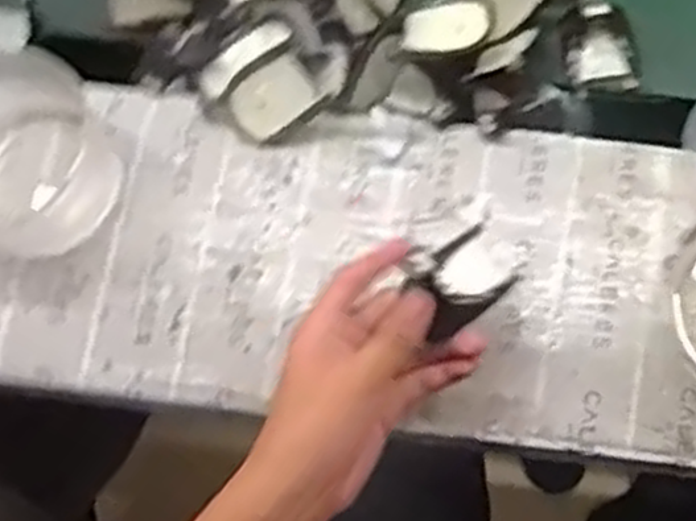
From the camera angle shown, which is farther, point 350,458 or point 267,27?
point 267,27

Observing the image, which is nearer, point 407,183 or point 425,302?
point 425,302

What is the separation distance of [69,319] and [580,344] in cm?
31.9

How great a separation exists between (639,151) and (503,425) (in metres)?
0.194

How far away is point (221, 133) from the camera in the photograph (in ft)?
2.252

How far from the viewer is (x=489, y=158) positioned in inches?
25.19

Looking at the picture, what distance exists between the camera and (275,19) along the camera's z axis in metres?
0.703

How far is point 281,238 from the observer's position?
66.1 cm

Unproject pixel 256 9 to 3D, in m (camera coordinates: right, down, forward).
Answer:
(-0.054, -0.163, 0.700)

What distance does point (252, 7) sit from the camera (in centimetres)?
69.9

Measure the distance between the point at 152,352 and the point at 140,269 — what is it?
0.185 ft

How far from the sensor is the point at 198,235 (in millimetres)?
676

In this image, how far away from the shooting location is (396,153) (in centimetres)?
65.6

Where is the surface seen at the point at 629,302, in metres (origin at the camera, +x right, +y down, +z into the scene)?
(0.167, 0.025, 0.588)

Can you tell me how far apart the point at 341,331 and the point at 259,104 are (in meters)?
0.187

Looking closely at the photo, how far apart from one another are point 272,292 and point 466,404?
14.3cm

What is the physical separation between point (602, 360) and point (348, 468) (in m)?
0.165

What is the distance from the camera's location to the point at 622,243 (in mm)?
601

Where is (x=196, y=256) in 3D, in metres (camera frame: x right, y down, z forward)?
(-0.090, -0.002, 0.673)

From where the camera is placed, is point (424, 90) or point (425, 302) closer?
point (425, 302)

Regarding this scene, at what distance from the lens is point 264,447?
0.529m
